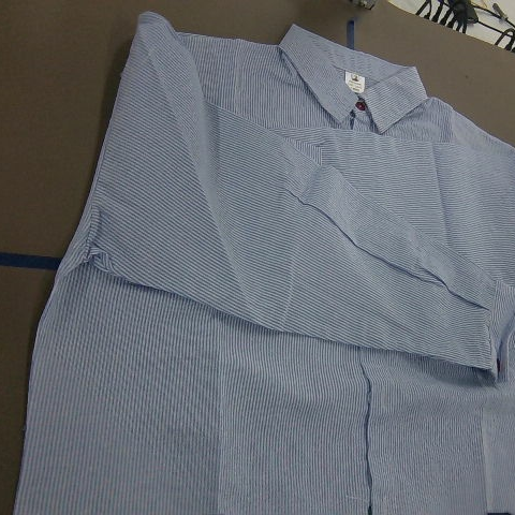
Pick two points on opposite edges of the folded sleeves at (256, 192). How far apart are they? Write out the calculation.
Physical size ~ 38.6 cm
Endpoints: (104, 143), (469, 260)
Apparent size = sqrt((469 - 104)**2 + (260 - 143)**2) = 383 px
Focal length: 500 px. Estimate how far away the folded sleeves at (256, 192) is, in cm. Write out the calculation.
Depth = focal length * physical size / apparent size = 500 * 38.6 / 383 = 50.4 cm
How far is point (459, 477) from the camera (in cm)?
46.8
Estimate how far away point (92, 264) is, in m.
0.39
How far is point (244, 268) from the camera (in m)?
0.44
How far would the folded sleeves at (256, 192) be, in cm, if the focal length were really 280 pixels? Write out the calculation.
Depth = focal length * physical size / apparent size = 280 * 38.6 / 383 = 28.2 cm
